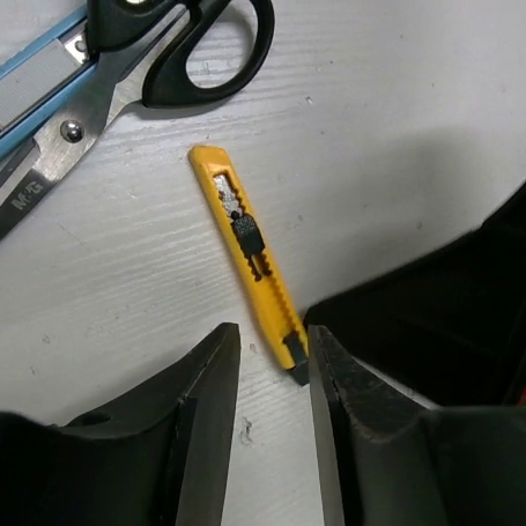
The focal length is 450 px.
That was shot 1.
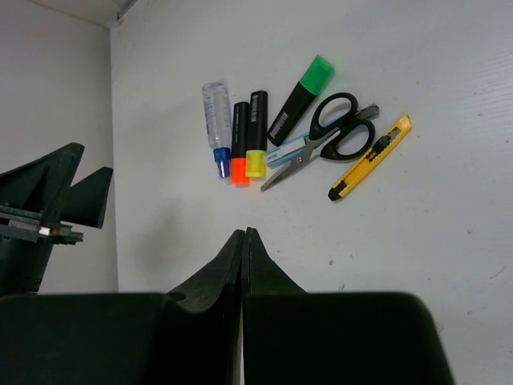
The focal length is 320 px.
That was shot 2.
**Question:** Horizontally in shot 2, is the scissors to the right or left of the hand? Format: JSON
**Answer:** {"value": "right"}

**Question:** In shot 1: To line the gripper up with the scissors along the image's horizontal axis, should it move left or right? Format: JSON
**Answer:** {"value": "left"}

